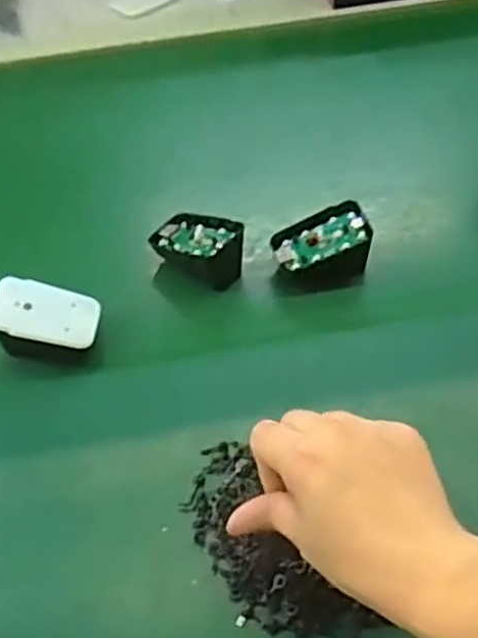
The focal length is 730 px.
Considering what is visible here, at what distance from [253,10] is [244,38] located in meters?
0.036

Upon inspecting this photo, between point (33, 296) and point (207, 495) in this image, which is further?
point (33, 296)

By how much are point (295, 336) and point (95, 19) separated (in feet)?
1.416

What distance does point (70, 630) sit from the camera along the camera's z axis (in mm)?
380

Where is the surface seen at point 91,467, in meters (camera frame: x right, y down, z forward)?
(-0.091, 0.092, 0.447)

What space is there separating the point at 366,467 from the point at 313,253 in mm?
223

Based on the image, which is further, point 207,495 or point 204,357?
point 204,357

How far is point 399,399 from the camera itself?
0.480 m

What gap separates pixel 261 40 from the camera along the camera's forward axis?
2.400 feet

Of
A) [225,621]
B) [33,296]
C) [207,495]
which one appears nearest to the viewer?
[225,621]

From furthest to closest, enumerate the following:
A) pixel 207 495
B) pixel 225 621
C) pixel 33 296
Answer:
pixel 33 296, pixel 207 495, pixel 225 621

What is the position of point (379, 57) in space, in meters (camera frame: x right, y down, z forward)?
(0.140, -0.260, 0.742)

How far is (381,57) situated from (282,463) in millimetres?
532

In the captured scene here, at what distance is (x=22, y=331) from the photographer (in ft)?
1.541

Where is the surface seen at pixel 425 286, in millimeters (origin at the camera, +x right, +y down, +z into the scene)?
(135, -23, 535)

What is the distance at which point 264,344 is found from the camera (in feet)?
1.658

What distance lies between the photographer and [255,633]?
382 mm

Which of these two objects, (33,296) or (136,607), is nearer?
(136,607)

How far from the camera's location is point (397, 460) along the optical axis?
332mm

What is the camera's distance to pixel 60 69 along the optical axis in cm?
68.5

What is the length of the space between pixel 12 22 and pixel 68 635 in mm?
604

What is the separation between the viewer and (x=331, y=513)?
32.0 centimetres

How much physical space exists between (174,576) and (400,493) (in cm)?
14.8
